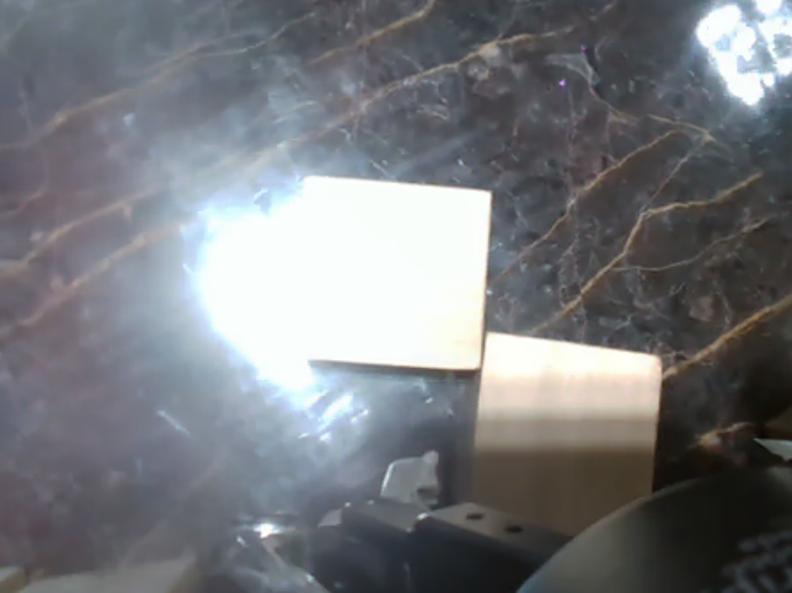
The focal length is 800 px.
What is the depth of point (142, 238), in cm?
25.2
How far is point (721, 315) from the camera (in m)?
0.267
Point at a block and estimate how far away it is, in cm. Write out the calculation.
Position in the image: (567, 393)
Edge pixels: (477, 426), (655, 449)
Apparent span = √((655 - 477)² + (449 - 426)²) = 179 px
True span ≈ 4.7 cm
Depth = focal length × true span / apparent span = 800 × 4.7 / 179 = 21.0 cm
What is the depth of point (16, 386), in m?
0.244
